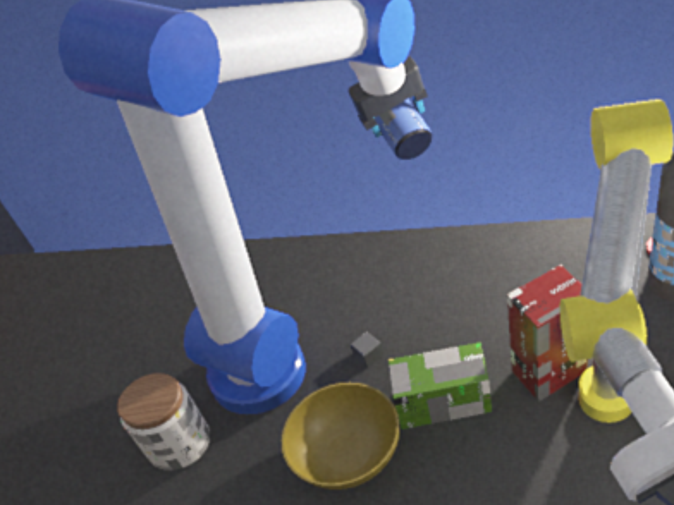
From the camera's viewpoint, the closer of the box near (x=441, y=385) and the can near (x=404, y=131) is the box.
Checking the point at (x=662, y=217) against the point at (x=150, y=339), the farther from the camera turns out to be the point at (x=150, y=339).
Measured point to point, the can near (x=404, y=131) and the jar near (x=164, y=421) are 607 millimeters apart.
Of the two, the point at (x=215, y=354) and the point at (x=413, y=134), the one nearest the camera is the point at (x=215, y=354).
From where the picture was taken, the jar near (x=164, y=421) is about 1088 millimeters away.
